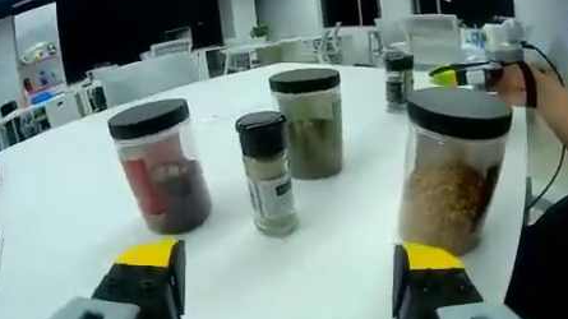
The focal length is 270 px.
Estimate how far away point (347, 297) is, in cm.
15.7
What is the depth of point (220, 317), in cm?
15.1
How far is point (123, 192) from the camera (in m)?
0.325
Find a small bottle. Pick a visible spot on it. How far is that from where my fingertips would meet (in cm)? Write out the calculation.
Where the fingertips would meet: at (275, 227), depth ≈ 12.4 cm
Small bottle: at (262, 134), depth ≈ 20.0 cm
Forward = object depth - fingertip depth = 20.0 - 12.4 = 7.6 cm
Right of the fingertips ≈ -1.1 cm
Down from the fingertips ≈ -4.2 cm
Total distance = sqrt(forward^2 + right^2 + down^2) = sqrt(7.6^2 + (-1.1)^2 + (-4.2)^2) = 8.8 cm
